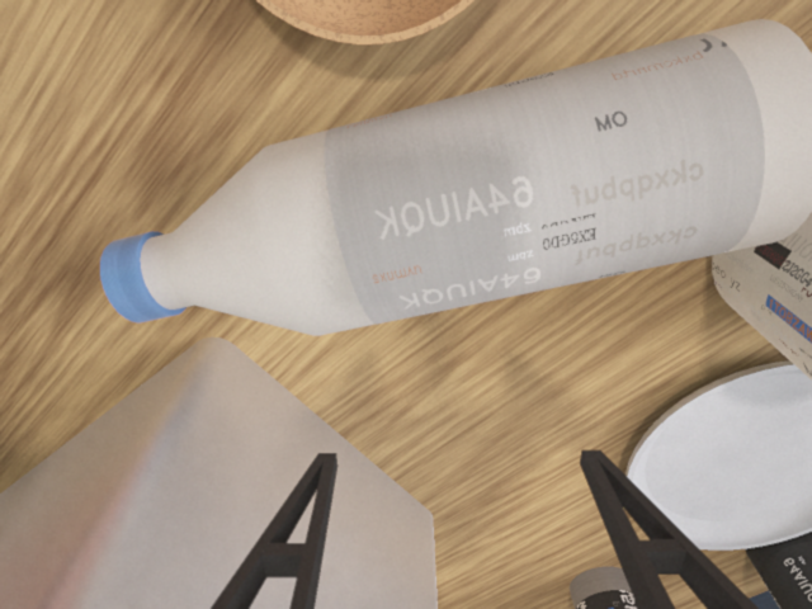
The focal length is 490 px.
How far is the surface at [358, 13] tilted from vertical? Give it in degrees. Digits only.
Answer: 32
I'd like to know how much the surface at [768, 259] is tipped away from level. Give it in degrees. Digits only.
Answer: 90
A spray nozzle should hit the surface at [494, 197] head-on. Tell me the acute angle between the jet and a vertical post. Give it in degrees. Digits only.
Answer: 20
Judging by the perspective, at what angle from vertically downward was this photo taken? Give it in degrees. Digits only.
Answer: 31
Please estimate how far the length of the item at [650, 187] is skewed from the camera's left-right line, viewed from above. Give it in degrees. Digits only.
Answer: 14
